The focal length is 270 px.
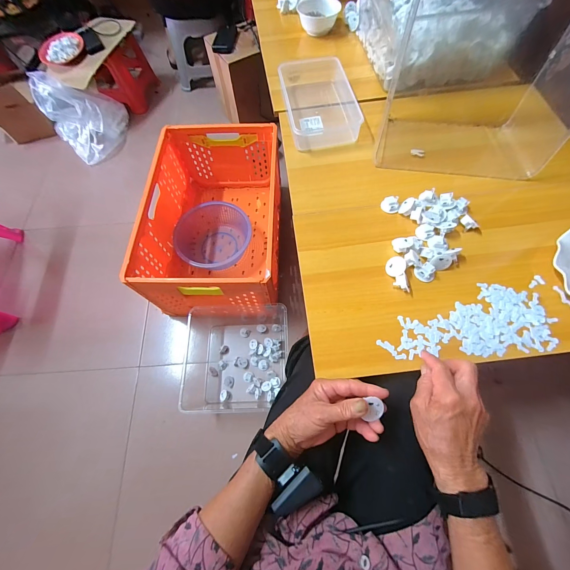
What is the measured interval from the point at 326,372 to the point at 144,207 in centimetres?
71.6

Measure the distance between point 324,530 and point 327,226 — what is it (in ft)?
1.513

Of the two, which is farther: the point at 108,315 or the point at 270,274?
the point at 108,315

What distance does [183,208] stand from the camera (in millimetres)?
1107

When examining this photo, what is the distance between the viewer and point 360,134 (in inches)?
22.88

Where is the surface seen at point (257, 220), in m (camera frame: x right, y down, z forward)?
(-0.113, -0.269, 1.117)

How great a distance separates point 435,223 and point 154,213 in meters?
0.781

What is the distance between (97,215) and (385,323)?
1389 mm

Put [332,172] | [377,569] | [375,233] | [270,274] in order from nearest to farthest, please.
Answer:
[377,569]
[375,233]
[332,172]
[270,274]

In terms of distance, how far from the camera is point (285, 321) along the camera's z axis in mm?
813

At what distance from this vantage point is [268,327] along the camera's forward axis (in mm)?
925

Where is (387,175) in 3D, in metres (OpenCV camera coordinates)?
(0.205, -0.219, 0.538)

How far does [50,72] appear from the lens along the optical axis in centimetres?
111.0

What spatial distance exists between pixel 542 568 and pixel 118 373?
158.5cm

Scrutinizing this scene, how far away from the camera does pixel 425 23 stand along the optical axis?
55.5 centimetres

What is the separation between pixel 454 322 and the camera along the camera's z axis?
0.416m

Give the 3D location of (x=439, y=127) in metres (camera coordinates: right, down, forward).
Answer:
(0.334, -0.341, 0.581)

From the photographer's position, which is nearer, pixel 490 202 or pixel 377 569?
pixel 377 569

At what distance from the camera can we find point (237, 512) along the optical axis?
0.326m

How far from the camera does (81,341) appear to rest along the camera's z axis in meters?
1.138

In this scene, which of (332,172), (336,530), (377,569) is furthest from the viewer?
(332,172)

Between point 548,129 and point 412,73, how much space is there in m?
0.295

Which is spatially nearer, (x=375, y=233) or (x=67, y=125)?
(x=375, y=233)
